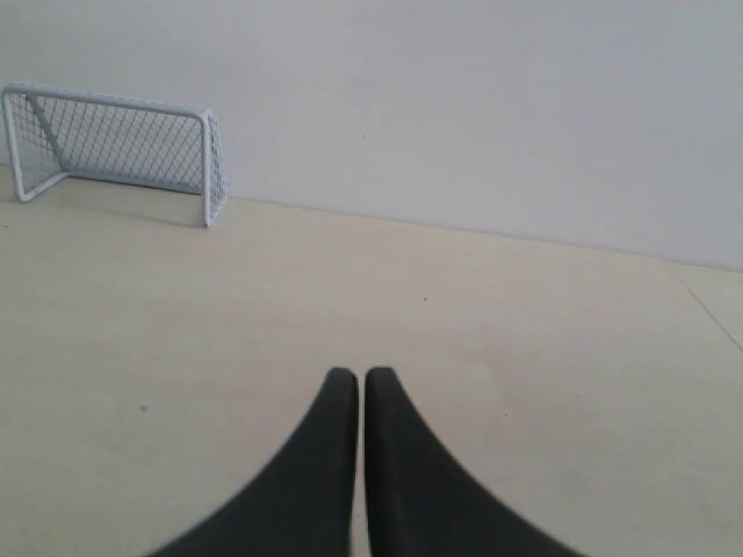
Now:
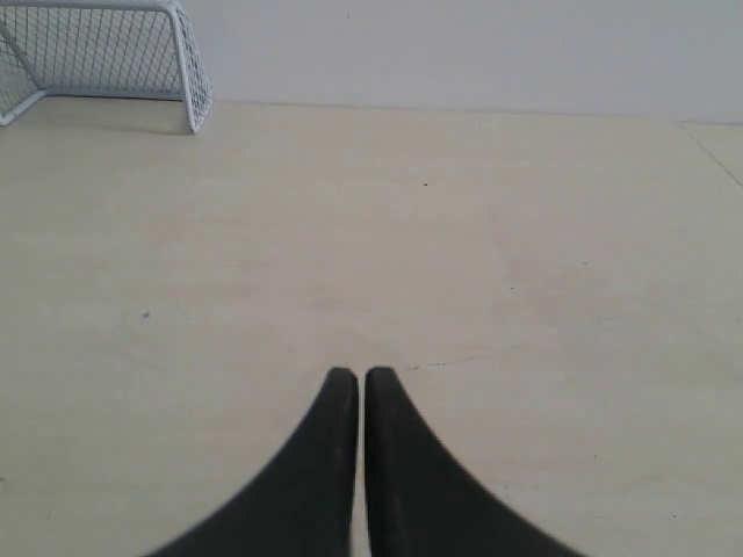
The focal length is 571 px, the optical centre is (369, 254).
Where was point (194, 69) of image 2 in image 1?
[216, 168]
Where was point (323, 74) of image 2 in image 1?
[335, 184]
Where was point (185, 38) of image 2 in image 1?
[212, 143]
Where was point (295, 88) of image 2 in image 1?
[307, 194]
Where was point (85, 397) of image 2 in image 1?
[74, 494]
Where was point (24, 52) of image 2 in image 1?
[56, 136]
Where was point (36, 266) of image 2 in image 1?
[40, 349]
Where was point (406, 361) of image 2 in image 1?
hidden
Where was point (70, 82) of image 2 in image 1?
[94, 167]
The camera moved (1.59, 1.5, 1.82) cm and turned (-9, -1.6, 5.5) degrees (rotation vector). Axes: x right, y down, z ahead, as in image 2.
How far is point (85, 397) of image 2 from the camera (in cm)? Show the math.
Same point in image 1: (74, 494)
Lens distortion: small
Corrected for the turn = (74, 494) rotated by (9, 1.6, -5.5) degrees = (128, 416)
Shift in x = 128 - 85 = 43 px
Pixels from centre = 128 - 369 = -241 px
Depth = (focal length * move right - pixels from centre * move ahead) / shift = (571 * 1.59 - (-241) * 1.82) / 43 = (907.89 - (-438.62)) / 43 = 1346.51 / 43 = 31.3 cm
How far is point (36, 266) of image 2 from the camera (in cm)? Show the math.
Same point in image 1: (40, 349)
Lens distortion: small
Corrected for the turn = (40, 349) rotated by (9, 1.6, -5.5) degrees = (72, 287)
Shift in x = 72 - 36 = 36 px
Pixels from centre = 72 - 369 = -297 px
Depth = (focal length * move right - pixels from centre * move ahead) / shift = (571 * 1.59 - (-297) * 1.82) / 36 = (907.89 - (-540.54)) / 36 = 1448.43 / 36 = 40.2 cm
